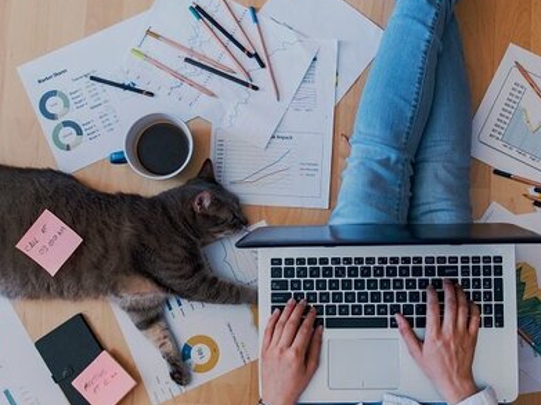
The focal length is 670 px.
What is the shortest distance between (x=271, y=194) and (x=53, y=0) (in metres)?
0.59

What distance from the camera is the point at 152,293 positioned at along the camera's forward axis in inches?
50.7

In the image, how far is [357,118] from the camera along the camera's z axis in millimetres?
1207

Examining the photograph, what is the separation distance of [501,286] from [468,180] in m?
0.28

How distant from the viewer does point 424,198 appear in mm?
1176

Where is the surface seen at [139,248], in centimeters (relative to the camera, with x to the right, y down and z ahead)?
(-24, 9, 127)

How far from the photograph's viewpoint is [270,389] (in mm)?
1042

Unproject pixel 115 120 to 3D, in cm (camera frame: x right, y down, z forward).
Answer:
(-30, -16, 137)

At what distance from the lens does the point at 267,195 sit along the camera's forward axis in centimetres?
130

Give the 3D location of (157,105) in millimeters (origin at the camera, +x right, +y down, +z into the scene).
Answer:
(-217, -188, 1355)

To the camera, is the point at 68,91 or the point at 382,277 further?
the point at 68,91

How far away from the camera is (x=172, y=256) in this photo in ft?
4.15

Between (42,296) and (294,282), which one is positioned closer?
(294,282)

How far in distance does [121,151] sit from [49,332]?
14.7 inches

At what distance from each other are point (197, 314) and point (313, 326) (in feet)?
1.08

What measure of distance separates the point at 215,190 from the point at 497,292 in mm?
551

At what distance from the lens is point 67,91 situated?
1.39 metres

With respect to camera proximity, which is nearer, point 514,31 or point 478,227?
point 478,227

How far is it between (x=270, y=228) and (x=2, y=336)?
61cm

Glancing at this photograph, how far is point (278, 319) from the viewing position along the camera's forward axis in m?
1.05

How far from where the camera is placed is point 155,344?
1.29 meters
